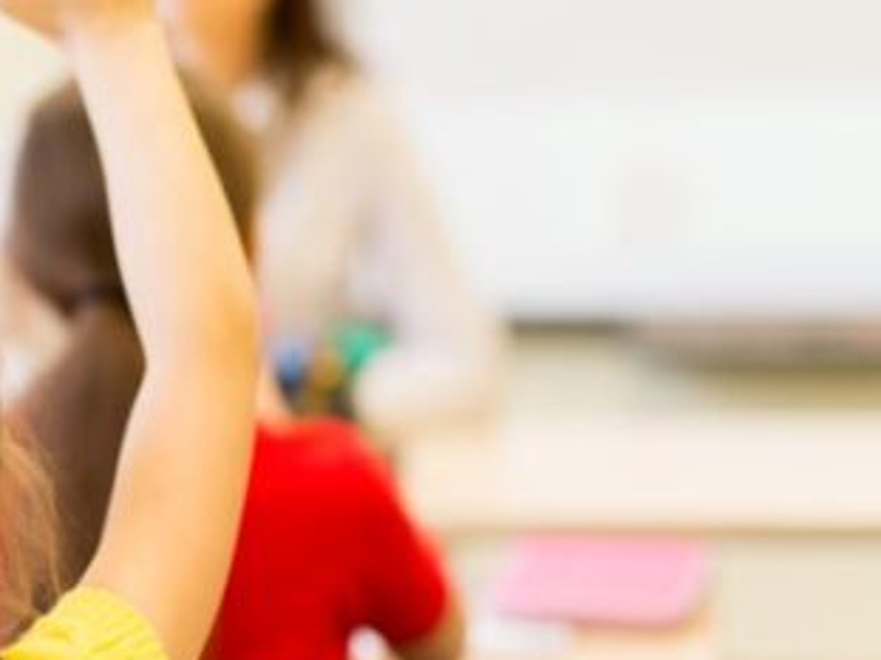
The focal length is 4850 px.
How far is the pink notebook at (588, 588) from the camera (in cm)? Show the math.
Opposite edges: (495, 581), (709, 586)
Real size: about 21.1 cm
Size in the image = sqrt((709 - 495)^2 + (586 - 581)^2) = 214 px
Depth = focal length * real size / size in the image = 4850 * 21.1 / 214 = 478.2 cm
